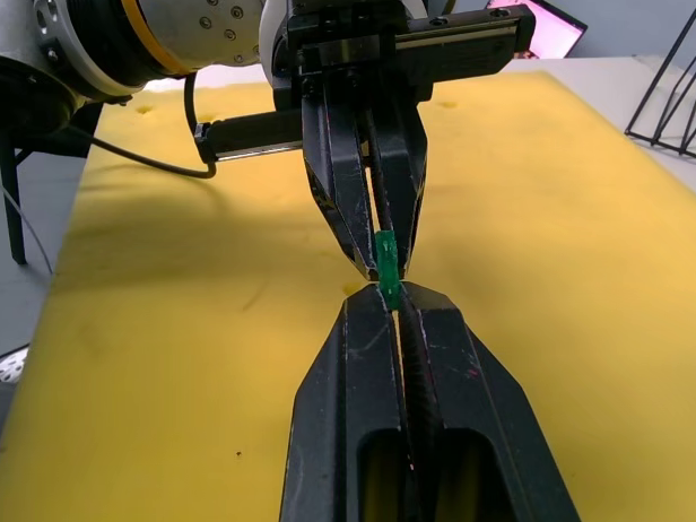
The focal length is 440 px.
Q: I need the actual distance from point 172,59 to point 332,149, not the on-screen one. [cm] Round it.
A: That's roughly 15cm.
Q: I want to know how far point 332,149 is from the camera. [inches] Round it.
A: It's about 5in away.
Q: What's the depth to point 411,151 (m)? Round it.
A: Looks like 0.13m.
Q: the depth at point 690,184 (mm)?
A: Estimated at 475mm.
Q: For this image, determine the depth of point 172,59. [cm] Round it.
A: I'd say 23cm.
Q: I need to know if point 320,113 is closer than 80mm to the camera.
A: no
